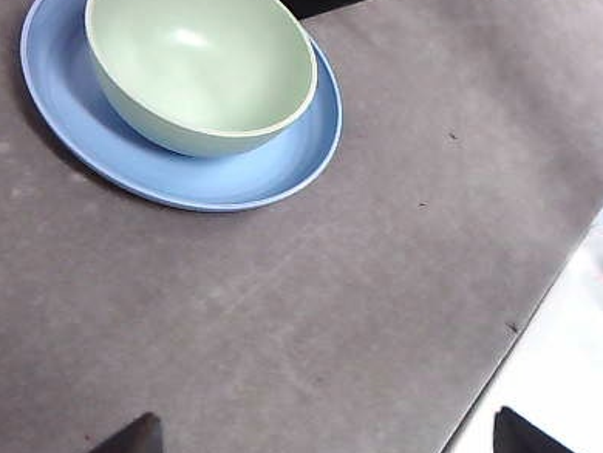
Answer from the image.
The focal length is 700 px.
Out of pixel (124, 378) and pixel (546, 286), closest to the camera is pixel (124, 378).
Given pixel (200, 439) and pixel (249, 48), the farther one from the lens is pixel (249, 48).
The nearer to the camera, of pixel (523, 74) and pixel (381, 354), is pixel (381, 354).
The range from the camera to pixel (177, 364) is 37.3 centimetres.
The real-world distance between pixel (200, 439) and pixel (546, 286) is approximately 28.0 centimetres.
